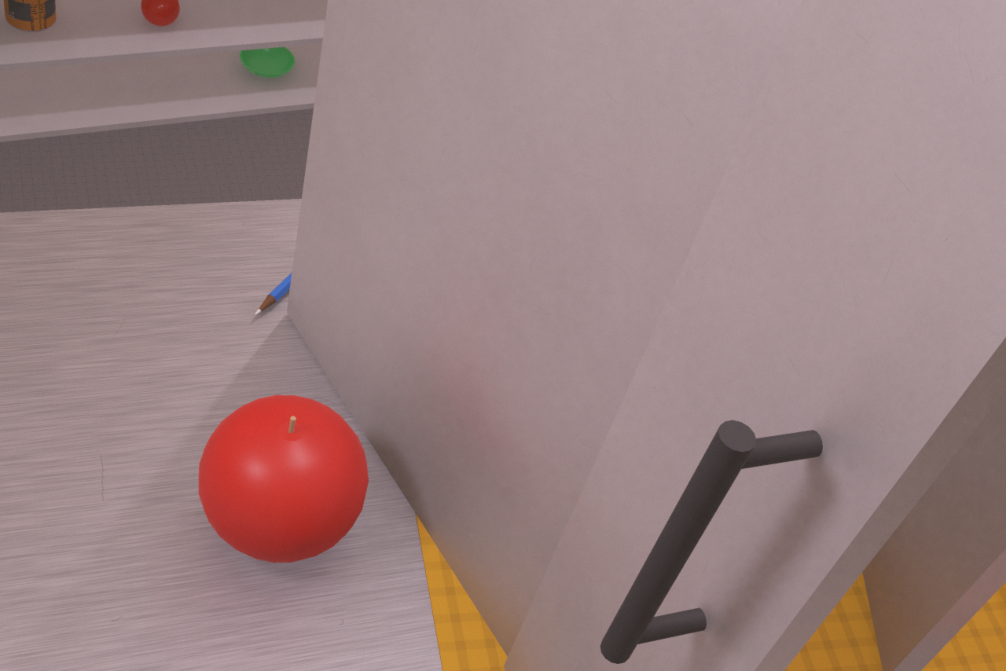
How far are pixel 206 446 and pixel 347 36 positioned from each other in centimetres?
21.1

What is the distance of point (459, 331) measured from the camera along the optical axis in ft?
1.92

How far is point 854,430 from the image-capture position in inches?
13.67

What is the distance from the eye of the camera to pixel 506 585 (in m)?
0.62

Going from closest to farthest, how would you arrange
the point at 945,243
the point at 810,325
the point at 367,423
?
the point at 945,243 → the point at 810,325 → the point at 367,423

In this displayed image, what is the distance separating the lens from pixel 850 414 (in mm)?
348

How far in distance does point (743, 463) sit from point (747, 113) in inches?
4.37

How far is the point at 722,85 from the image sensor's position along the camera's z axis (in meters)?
0.39

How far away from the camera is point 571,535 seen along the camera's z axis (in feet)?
1.75

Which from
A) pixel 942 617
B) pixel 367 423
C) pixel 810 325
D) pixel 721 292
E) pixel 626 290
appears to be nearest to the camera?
pixel 810 325

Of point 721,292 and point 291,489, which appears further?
point 291,489

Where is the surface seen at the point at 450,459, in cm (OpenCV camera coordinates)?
(-2.6, 6.2, 62.8)

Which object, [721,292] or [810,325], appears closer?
[810,325]

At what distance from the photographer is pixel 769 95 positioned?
36.9 centimetres

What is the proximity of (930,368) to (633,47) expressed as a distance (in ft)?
0.54

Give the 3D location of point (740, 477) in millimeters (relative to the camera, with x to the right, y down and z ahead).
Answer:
(76, 45, 405)

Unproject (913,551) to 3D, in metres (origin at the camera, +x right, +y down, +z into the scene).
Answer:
(0.216, 0.113, 0.663)

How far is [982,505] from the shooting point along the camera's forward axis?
604 mm

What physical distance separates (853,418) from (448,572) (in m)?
0.35

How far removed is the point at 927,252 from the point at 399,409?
38.9 centimetres

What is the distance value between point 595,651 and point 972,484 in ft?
0.72

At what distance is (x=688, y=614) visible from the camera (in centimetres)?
43.4
